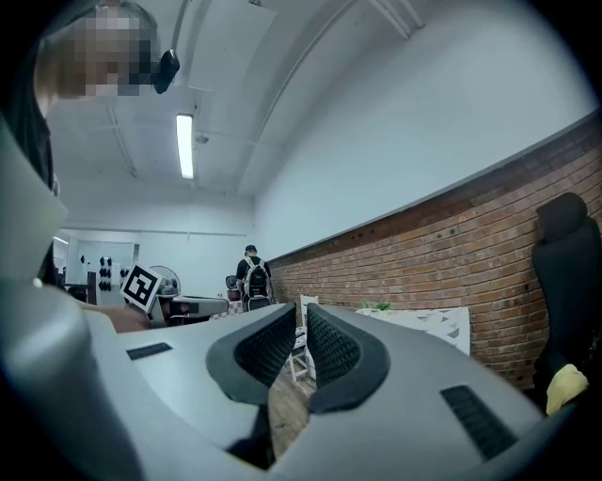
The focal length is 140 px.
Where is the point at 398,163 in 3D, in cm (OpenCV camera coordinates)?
(61.9, -47.7, 75.9)

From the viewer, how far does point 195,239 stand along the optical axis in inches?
97.97

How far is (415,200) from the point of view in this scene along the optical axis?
69.2 cm

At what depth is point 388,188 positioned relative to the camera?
0.825 meters

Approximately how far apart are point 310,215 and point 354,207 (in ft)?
1.802

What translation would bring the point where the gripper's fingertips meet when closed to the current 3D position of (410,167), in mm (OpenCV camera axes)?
(669, -481, 591)

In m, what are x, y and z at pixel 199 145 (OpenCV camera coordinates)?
(-1.685, -1.515, 1.784)

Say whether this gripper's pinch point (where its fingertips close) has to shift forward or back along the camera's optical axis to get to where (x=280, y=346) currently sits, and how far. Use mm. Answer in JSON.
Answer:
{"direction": "back", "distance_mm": 20}

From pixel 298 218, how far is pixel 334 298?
0.991 metres

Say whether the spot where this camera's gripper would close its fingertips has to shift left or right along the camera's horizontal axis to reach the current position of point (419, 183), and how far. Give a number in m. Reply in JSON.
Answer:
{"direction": "right", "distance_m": 0.686}

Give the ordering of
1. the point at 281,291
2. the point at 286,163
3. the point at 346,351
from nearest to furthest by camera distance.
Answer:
1. the point at 346,351
2. the point at 286,163
3. the point at 281,291

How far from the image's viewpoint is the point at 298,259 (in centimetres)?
194.9

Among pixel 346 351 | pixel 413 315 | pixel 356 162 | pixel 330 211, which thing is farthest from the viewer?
pixel 330 211

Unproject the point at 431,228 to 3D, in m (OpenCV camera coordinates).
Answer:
(0.806, -0.054, 0.712)

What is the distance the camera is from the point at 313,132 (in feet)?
4.906

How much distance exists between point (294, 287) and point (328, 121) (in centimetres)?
214.7

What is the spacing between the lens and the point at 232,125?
162.7 centimetres

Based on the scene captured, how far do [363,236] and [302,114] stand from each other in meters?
1.844

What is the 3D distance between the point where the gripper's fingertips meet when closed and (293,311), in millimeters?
9

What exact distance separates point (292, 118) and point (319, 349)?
236.7cm

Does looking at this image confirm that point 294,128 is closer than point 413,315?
No

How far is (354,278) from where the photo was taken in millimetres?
1196

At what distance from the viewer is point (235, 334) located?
0.062 metres

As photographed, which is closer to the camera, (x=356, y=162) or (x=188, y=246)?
(x=356, y=162)

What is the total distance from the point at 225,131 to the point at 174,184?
188.9 centimetres

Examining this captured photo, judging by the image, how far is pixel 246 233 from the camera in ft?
10.316

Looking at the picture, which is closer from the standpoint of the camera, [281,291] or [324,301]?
[324,301]
